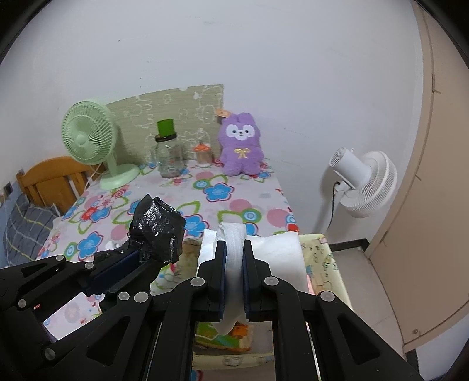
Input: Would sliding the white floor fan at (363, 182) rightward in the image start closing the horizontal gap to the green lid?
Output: no
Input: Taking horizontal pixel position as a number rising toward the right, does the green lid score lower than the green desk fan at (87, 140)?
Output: no
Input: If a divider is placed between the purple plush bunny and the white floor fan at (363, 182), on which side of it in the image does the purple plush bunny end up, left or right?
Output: left
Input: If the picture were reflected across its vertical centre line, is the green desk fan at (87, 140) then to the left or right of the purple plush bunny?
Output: right
